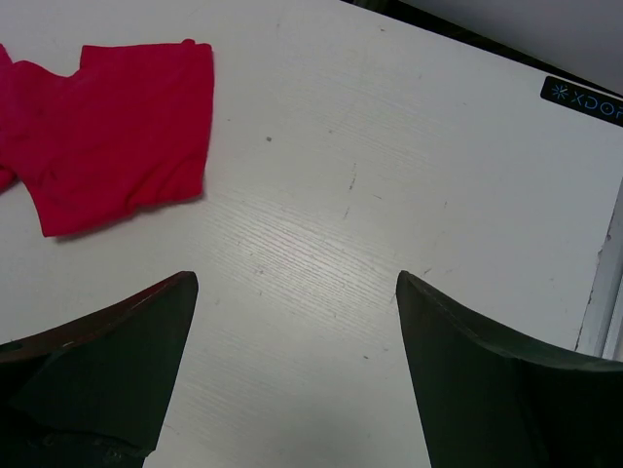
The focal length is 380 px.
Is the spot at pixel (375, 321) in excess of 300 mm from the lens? Yes
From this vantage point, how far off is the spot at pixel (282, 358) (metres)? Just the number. 0.391
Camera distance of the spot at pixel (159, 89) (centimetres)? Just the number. 45.7
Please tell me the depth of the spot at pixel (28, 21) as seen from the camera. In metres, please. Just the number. 0.504
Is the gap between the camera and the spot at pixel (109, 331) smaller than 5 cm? No
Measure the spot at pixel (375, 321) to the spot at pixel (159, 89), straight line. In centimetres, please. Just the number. 37.0
